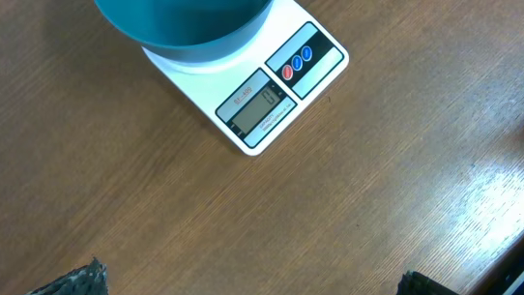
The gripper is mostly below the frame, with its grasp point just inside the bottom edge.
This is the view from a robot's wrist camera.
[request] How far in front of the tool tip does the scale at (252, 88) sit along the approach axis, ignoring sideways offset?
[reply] 26.1 cm.
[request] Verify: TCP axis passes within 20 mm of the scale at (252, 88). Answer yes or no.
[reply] Yes.
